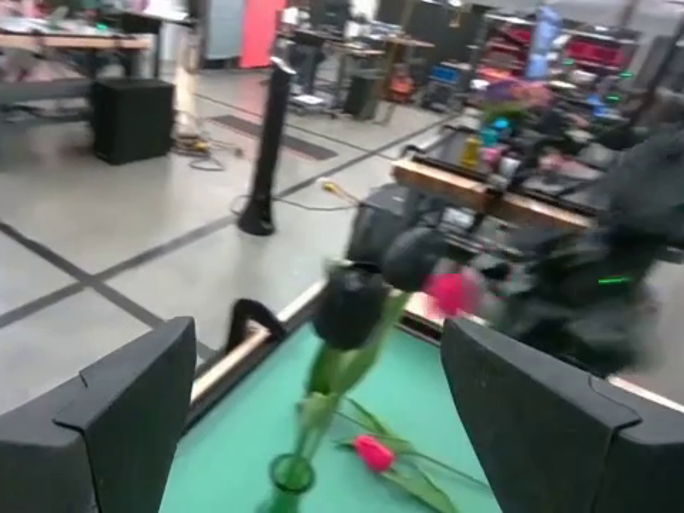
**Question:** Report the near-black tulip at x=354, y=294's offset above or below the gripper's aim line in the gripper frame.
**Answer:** down 3.4 centimetres

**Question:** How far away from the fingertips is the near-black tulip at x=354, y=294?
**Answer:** about 11.0 centimetres

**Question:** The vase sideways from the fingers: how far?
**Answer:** left 0.5 centimetres

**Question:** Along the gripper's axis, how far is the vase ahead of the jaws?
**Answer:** about 18.8 centimetres

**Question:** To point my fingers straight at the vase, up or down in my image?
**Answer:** down

